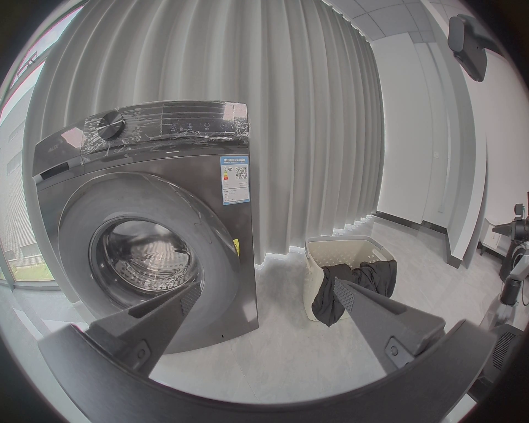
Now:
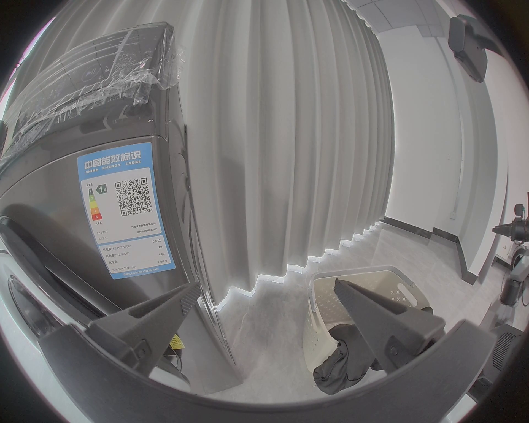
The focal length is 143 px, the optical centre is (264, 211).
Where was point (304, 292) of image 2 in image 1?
[303, 265]
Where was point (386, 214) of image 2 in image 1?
[378, 208]
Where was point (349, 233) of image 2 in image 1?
[342, 223]
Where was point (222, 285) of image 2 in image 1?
hidden
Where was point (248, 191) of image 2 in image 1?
[261, 183]
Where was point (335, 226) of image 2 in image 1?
[328, 215]
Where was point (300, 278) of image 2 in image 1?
[299, 256]
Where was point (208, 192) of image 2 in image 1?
hidden
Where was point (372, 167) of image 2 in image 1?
[361, 166]
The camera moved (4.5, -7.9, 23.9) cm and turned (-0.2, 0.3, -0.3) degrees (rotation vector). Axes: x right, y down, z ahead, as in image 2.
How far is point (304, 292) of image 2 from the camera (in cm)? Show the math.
Same point in image 1: (303, 265)
Lens distortion: too large to triangulate
Estimated depth ≈ 76.0 cm
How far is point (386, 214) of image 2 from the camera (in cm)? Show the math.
Same point in image 1: (378, 208)
Lens distortion: too large to triangulate
Estimated depth ≈ 165.1 cm
